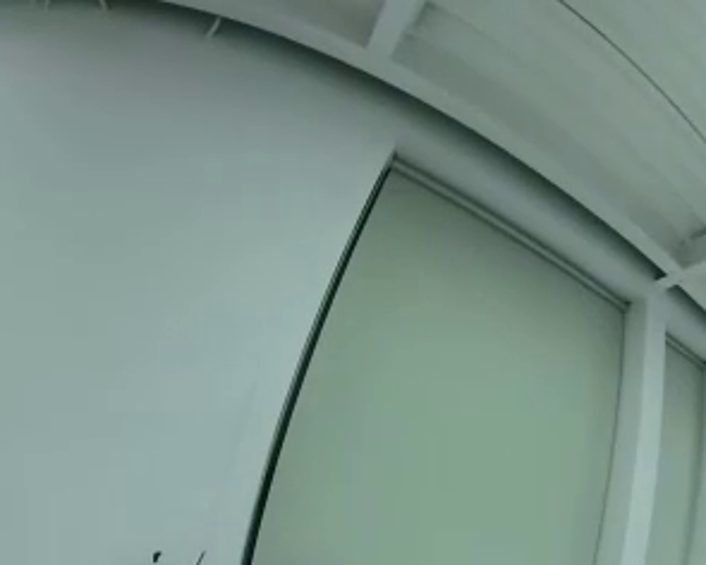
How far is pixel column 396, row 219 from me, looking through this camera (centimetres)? 152.4 cm
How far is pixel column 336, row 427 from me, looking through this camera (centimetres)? 113.8 cm
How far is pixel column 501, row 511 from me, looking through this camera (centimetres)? 107.3 cm
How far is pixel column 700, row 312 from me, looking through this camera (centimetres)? 158.0 cm
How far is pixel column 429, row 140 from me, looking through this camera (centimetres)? 149.7 cm
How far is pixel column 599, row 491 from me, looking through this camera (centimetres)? 115.4 cm
